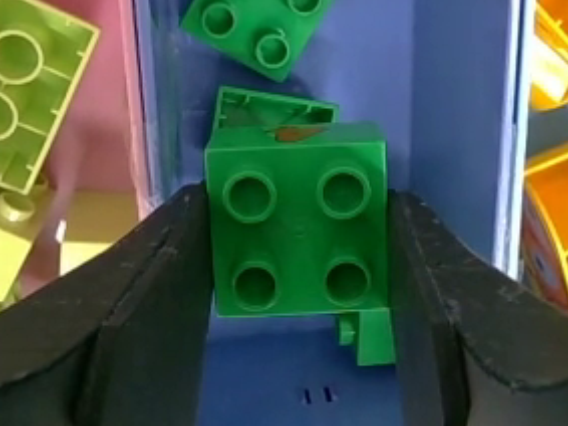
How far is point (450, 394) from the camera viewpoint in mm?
70

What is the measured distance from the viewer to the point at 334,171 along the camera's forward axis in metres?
0.138

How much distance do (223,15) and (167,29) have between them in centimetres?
2.0

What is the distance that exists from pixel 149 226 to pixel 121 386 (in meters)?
0.041

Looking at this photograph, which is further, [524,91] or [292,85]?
[292,85]

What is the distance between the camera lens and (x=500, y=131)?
161mm

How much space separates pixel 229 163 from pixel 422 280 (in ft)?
0.177

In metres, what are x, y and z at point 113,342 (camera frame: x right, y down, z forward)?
(-0.018, 0.013, 0.085)

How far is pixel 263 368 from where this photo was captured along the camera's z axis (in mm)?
238

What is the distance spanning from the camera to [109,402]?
0.274 ft

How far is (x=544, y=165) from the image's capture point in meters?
0.211

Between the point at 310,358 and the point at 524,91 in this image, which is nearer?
the point at 524,91

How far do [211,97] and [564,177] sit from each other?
0.100 metres

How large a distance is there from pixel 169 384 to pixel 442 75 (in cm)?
11.6

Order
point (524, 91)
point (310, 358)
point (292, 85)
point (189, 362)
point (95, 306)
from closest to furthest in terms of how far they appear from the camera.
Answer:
1. point (95, 306)
2. point (189, 362)
3. point (524, 91)
4. point (292, 85)
5. point (310, 358)

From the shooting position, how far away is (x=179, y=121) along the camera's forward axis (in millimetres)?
216

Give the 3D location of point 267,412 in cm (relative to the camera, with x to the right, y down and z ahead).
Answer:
(-0.4, 5.3, 22.1)

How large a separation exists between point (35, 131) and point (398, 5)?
0.102 metres

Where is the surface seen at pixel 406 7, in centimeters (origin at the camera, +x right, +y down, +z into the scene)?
(3.4, -5.8, 21.4)

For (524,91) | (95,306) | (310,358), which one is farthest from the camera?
(310,358)

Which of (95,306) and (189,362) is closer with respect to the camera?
(95,306)

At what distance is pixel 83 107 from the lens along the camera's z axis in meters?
0.216

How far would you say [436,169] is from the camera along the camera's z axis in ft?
0.685
